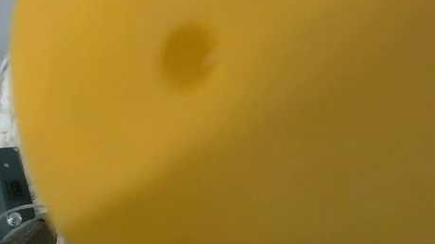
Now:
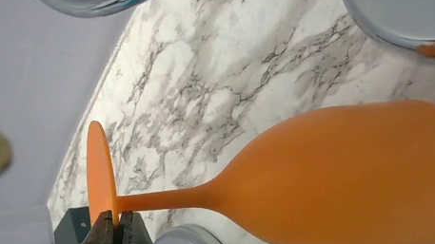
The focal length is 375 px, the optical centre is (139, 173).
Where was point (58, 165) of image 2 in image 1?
out of view
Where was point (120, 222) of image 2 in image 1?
on the gripper
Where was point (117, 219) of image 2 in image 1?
on the gripper
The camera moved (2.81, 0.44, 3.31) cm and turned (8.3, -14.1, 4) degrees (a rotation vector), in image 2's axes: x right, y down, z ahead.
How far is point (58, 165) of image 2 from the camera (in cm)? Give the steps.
Same point in image 1: out of view, so can't triangulate
Estimated depth ~ 76.1 cm
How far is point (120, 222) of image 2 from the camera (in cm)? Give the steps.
Same point in image 1: it moves with the camera, so can't triangulate
Estimated depth ~ 13.4 cm
